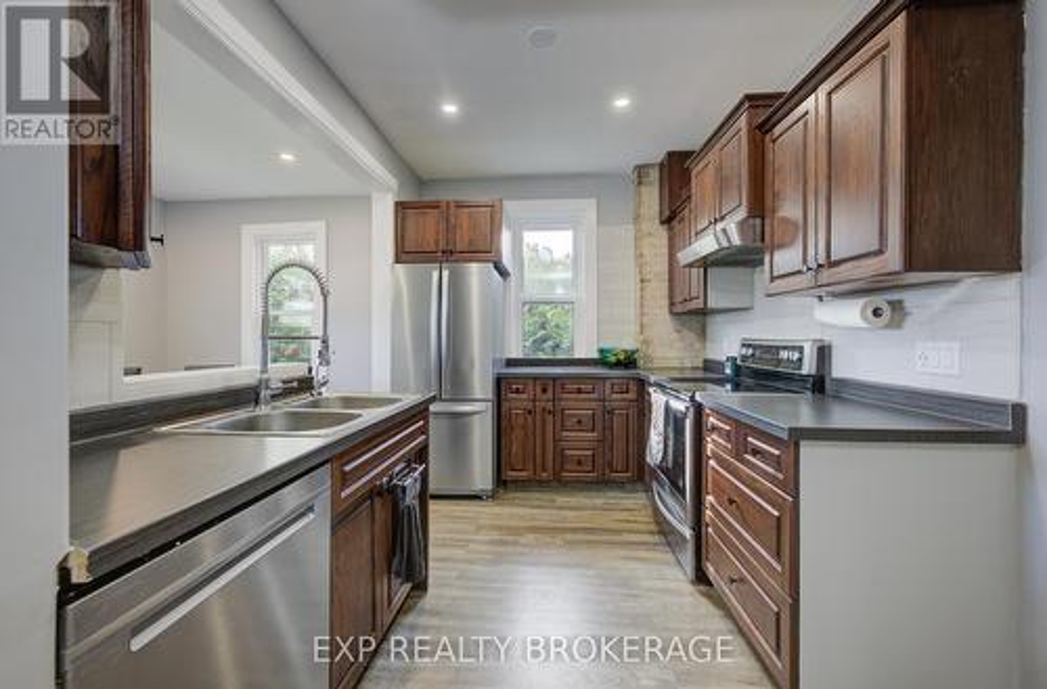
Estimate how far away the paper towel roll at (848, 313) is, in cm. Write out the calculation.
Edges: (813, 313), (893, 313)
Actual span ≈ 31.5 cm
Apparent span = 893 − 813 = 80 px
Focal length ≈ 490 px
Distance = focal length × actual span / apparent span = 490 × 31.5 / 80 = 192.9 cm
